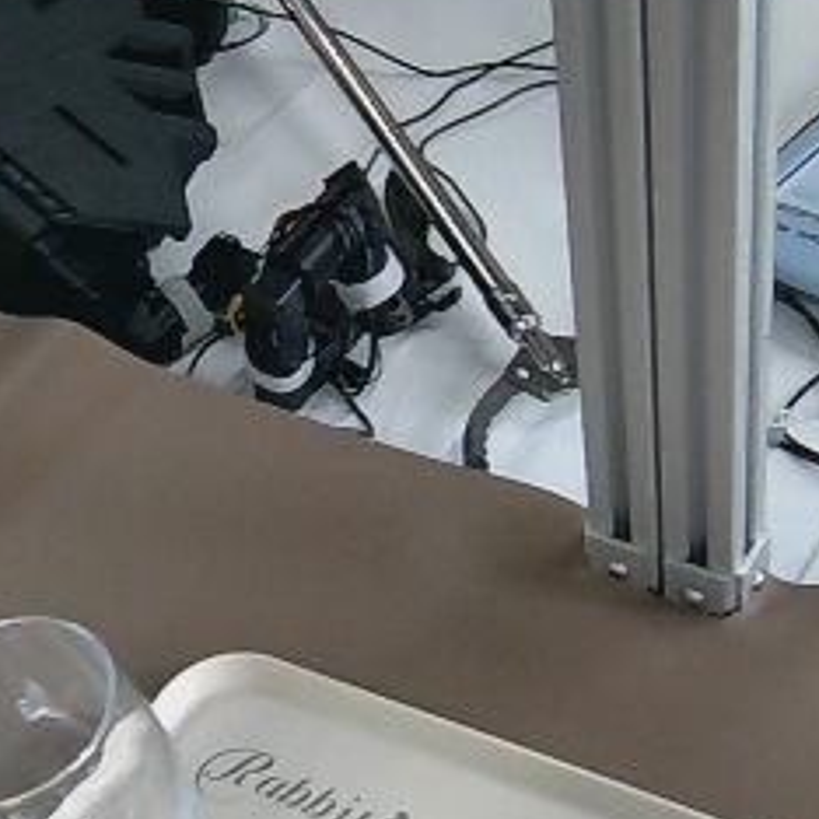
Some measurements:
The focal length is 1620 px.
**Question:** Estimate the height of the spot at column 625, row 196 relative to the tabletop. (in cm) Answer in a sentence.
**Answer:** The spot at column 625, row 196 is 19.4 centimeters above the tabletop.

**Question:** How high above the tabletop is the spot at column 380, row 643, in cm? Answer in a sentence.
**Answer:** The spot at column 380, row 643 is 0.0 centimeters above the tabletop.

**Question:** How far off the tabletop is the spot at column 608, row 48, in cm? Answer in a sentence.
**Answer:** Measured up from the tabletop, the spot at column 608, row 48 is at 24.7 centimeters.

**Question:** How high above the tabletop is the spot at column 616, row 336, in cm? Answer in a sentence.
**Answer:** Measured up from the tabletop, the spot at column 616, row 336 is at 13.1 centimeters.

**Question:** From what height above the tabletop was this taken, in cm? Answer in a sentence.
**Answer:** The lens's height over the tabletop is 51.9 centimeters.

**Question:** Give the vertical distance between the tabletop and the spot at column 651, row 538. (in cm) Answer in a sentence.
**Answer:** The spot at column 651, row 538 is 3.3 centimeters above the tabletop.

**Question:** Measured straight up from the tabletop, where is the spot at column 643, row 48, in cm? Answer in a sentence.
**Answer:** Measured up from the tabletop, the spot at column 643, row 48 is at 25.0 centimeters.

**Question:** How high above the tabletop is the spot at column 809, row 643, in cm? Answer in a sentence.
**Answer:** Measured up from the tabletop, the spot at column 809, row 643 is at 0.0 centimeters.

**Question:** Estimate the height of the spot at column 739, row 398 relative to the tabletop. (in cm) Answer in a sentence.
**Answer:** Measured up from the tabletop, the spot at column 739, row 398 is at 11.6 centimeters.

